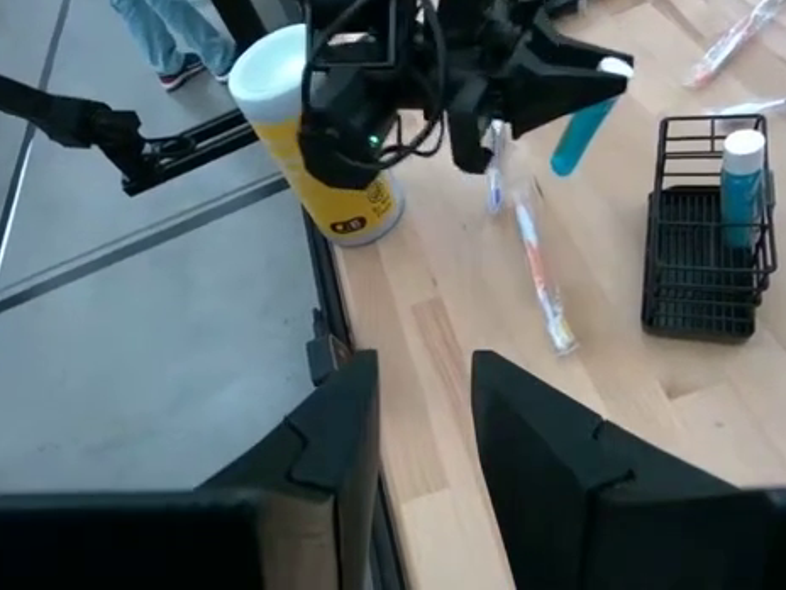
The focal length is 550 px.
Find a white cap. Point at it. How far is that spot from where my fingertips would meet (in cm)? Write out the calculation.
Where the fingertips would meet: pixel (433, 374), depth ~ 10.9 cm
White cap: pixel (742, 156), depth ~ 35.9 cm
Forward = object depth - fingertip depth = 35.9 - 10.9 = 25.0 cm
Right of the fingertips ~ 22.8 cm
Down from the fingertips ~ -10.0 cm
Straight-line distance = sqrt(forward**2 + right**2 + down**2) = sqrt(25.0**2 + 22.8**2 + (-10.0)**2) = 35.3 cm
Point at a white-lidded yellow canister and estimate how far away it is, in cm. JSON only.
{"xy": [354, 214], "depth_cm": 58.4}
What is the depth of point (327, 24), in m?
0.387
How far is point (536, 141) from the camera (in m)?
0.625
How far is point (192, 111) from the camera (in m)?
2.554
